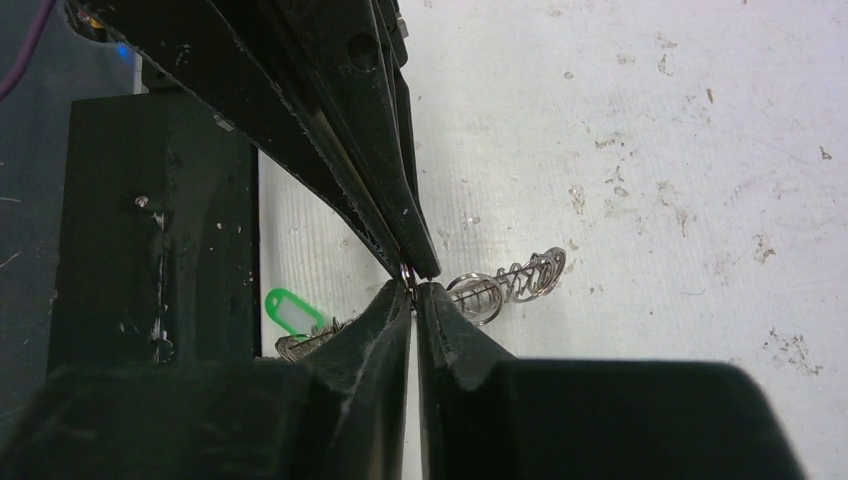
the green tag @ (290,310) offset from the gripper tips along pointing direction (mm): 67
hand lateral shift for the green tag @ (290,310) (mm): 83 to the left
